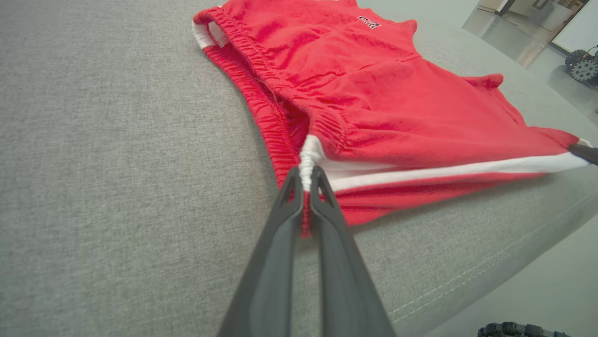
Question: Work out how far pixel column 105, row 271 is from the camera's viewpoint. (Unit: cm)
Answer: 9.8 centimeters

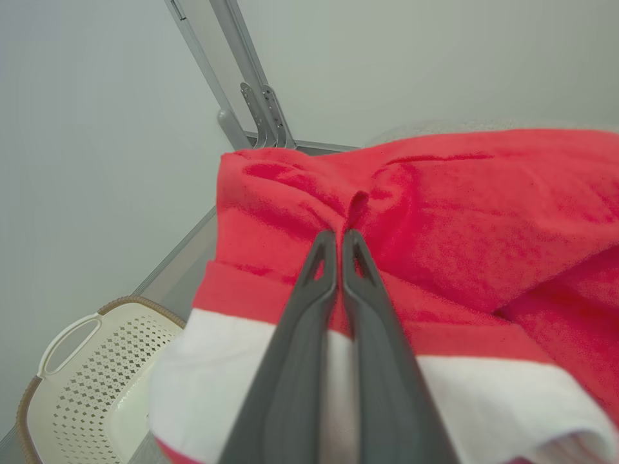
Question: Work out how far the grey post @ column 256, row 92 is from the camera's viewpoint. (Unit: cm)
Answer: 72.8 centimeters

